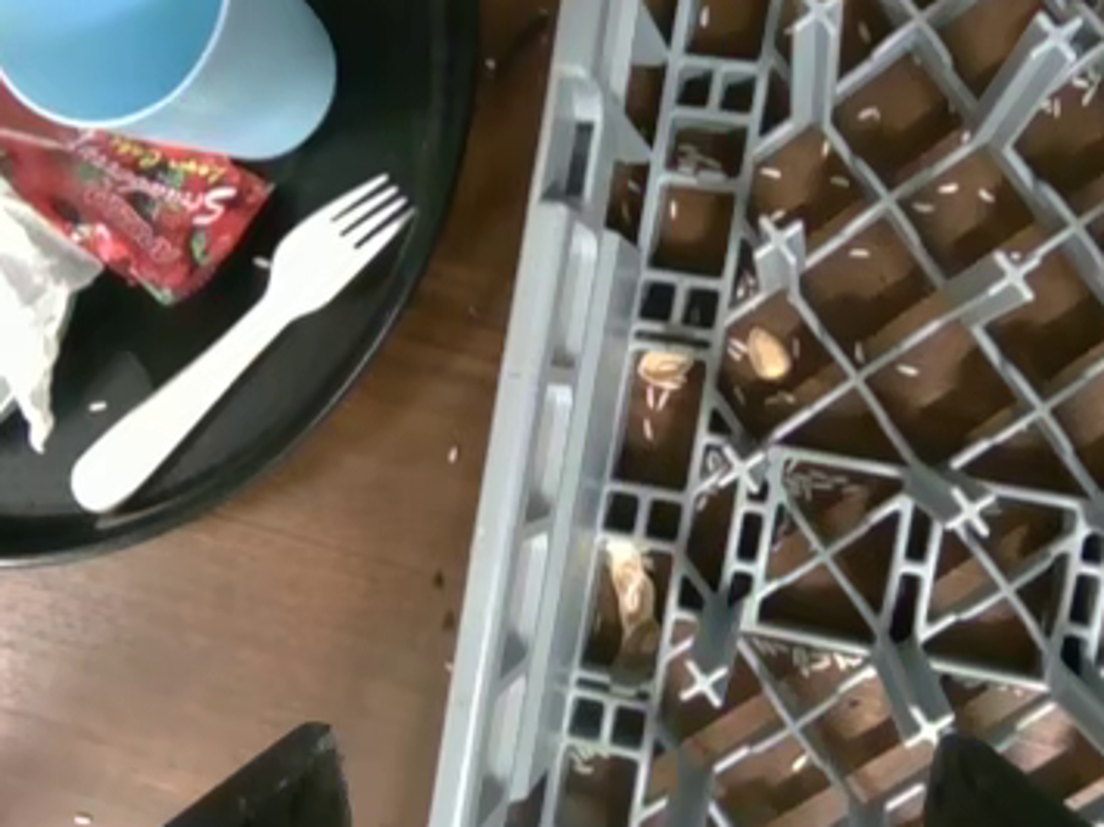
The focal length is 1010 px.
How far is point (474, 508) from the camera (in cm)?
34.6
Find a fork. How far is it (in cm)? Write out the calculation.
Pixel: (334, 244)
Edge pixels: (76, 499), (391, 185)
Size in pixels = sqrt((391 - 76)^2 + (499 - 185)^2) = 445 px
True size ≈ 16.1 cm
Distance = focal length * true size / size in pixels = 1010 * 16.1 / 445 = 36.5 cm
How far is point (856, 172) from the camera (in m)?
0.304
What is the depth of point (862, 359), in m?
0.316
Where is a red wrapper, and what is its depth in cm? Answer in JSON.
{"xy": [153, 206], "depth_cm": 34.5}
